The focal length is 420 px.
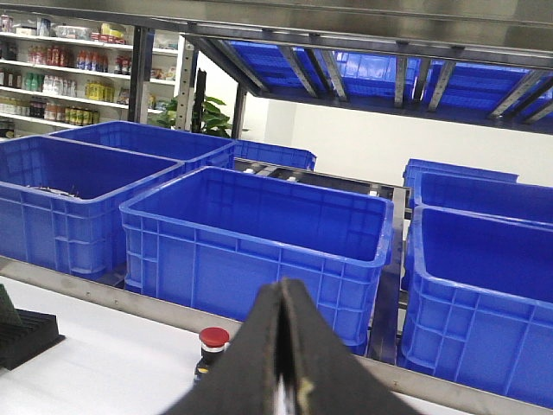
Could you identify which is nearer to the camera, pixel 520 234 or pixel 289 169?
pixel 520 234

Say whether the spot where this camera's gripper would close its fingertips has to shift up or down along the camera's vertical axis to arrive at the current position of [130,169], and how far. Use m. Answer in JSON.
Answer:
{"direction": "up", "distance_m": 0.100}

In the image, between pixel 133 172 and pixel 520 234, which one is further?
pixel 133 172

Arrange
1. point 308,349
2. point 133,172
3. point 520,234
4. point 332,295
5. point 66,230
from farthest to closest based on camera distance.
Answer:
1. point 133,172
2. point 520,234
3. point 66,230
4. point 332,295
5. point 308,349

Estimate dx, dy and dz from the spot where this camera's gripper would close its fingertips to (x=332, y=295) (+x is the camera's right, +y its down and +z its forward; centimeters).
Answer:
(8.1, 10.9, 49.9)

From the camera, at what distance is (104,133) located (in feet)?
4.338

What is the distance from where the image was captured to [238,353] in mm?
80

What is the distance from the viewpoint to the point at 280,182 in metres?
0.917

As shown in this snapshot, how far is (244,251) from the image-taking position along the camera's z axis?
25.11 inches

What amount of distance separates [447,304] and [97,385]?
18.10 inches

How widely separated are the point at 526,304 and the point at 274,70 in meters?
1.910

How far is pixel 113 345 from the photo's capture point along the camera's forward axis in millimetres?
624

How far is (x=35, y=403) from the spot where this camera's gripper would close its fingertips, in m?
0.508

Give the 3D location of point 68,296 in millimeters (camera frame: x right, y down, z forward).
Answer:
(-361, 173, 754)

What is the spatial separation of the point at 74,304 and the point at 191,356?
245 millimetres

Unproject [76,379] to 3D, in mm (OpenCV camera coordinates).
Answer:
(-249, 230, 541)

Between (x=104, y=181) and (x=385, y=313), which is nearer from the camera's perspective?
(x=385, y=313)

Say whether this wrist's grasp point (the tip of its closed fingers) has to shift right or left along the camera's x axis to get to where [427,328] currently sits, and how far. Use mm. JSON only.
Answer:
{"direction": "right", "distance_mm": 207}

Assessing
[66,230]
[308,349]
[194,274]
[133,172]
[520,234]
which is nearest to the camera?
[308,349]

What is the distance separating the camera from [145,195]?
0.754 meters

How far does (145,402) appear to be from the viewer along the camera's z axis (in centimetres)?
51.8

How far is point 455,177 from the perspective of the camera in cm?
109.9

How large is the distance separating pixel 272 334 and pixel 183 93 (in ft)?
6.247

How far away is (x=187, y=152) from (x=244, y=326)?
1276mm

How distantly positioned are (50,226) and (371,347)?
56.9 cm

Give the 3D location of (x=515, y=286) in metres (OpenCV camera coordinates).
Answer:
(0.465, 0.171, 0.827)

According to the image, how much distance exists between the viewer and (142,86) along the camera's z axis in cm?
154.8
